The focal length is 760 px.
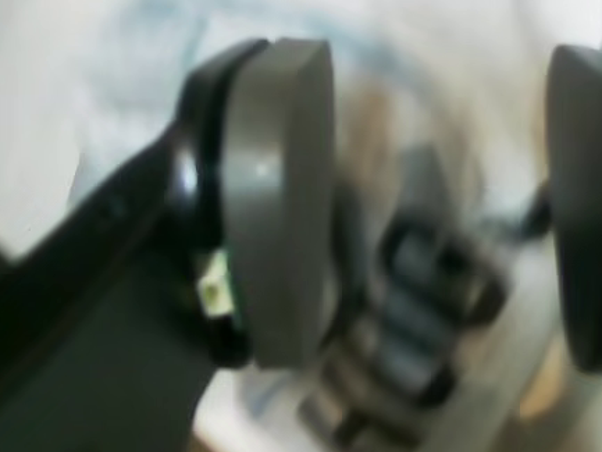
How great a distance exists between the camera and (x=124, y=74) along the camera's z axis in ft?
1.096

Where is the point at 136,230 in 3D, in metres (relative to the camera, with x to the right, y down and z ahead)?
(-0.016, 0.000, 0.084)

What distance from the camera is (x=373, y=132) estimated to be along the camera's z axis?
249 mm

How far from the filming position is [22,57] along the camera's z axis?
15.18 inches

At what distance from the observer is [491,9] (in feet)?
0.736

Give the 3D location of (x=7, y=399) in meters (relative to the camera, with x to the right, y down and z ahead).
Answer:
(-0.022, 0.013, 0.064)

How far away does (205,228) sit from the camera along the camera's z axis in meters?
0.094

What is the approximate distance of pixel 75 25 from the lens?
0.360m

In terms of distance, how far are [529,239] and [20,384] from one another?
0.581 ft

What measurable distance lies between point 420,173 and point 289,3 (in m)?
0.084

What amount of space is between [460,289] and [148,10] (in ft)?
0.599

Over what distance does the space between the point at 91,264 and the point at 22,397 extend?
1.7 cm

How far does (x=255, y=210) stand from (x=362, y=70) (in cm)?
17.0

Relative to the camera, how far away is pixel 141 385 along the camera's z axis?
84 millimetres

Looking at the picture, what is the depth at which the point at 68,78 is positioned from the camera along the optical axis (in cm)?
36.3

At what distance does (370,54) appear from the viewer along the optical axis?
0.824ft

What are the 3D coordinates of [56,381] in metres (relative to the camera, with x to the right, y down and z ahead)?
(-0.020, 0.013, 0.070)
